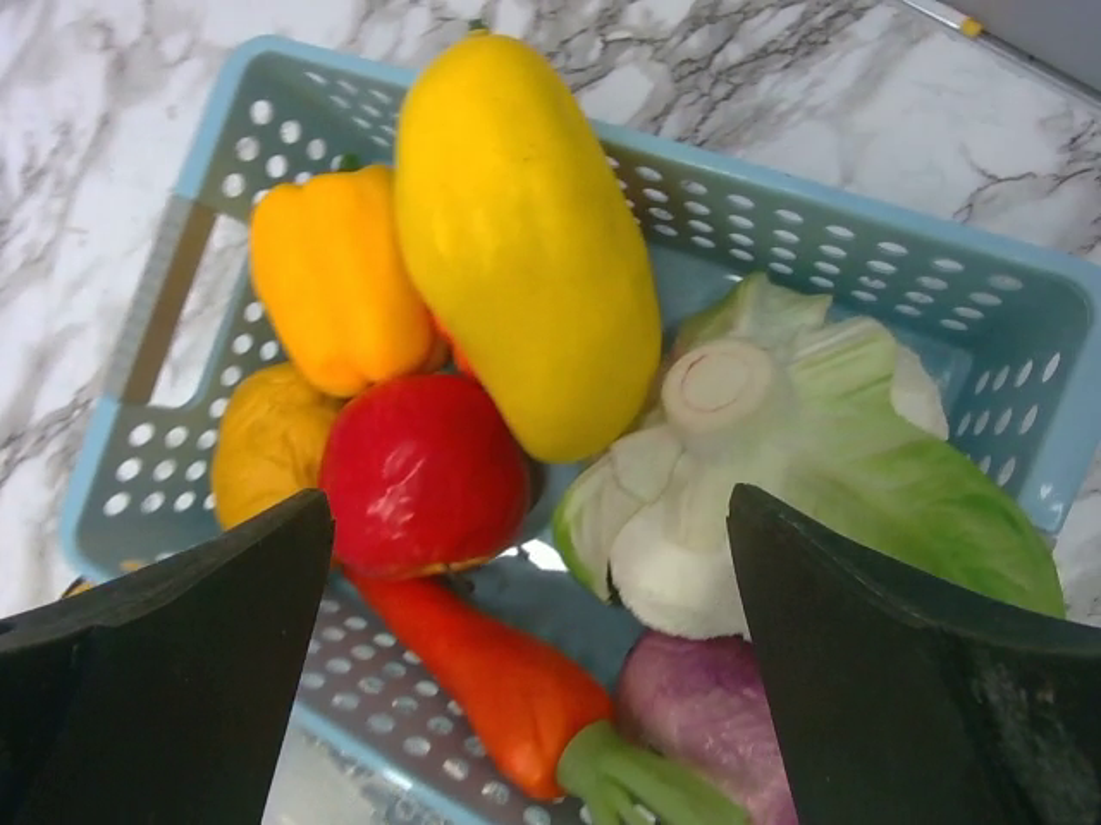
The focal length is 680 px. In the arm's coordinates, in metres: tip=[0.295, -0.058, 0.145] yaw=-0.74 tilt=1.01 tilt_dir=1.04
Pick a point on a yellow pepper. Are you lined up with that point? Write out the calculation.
Yellow pepper: pixel (338, 296)
Where the gripper would land if lowered vertically: (598, 498)
Offset right in the picture ~ -0.094 m
Offset up in the picture ~ 0.072 m
Picture right, in the arm's axes = (cos(yaw), sin(yaw)) = (cos(-0.74), sin(-0.74)) = (0.738, -0.674)
Picture up, in the arm's axes = (-sin(yaw), cos(yaw)) = (0.674, 0.738)
Move = offset right * picture right + offset up * picture up = -0.094 * (0.738, -0.674) + 0.072 * (0.674, 0.738) = (-0.021, 0.116) m
Target = tip + move = (0.295, -0.058) + (-0.021, 0.116) = (0.274, 0.058) m
Length of the move = sqrt((-0.021)**2 + 0.116**2) = 0.118 m
Lined up (within 0.02 m)? 0.118 >= 0.02, so no
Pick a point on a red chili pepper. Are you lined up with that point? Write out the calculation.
Red chili pepper: pixel (537, 712)
Where the gripper would land if lowered vertically: (598, 498)
Offset right in the picture ~ -0.020 m
Offset up in the picture ~ -0.064 m
Picture right, in the arm's axes = (cos(yaw), sin(yaw)) = (cos(-0.74), sin(-0.74)) = (0.738, -0.674)
Picture up, in the arm's axes = (-sin(yaw), cos(yaw)) = (0.674, 0.738)
Move = offset right * picture right + offset up * picture up = -0.020 * (0.738, -0.674) + (-0.064) * (0.674, 0.738) = (-0.058, -0.034) m
Target = tip + move = (0.295, -0.058) + (-0.058, -0.034) = (0.237, -0.092) m
Length of the move = sqrt((-0.058)**2 + (-0.034)**2) = 0.067 m
Lined up (within 0.02 m)? 0.067 >= 0.02, so no
